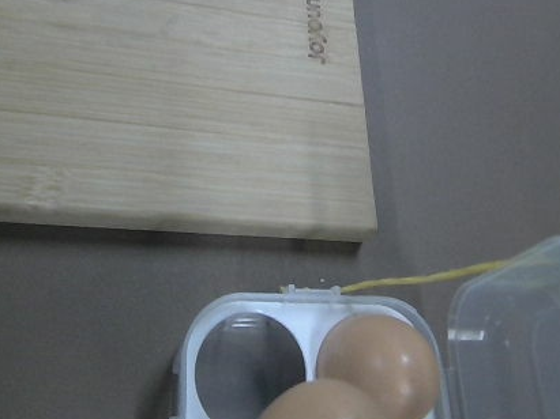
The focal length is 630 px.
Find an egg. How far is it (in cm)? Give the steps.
Location: (374, 351)
Endpoints: (331, 329), (437, 399)
Size in the image = √((437 − 331)² + (399 − 329)²) = 127 px
Actual size ≈ 4.4 cm
Distance = focal length × actual size ÷ size in the image = 630 × 4.4 ÷ 127 = 21.8 cm
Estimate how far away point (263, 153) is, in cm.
28.6
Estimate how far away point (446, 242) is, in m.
0.31
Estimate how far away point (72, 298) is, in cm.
25.0
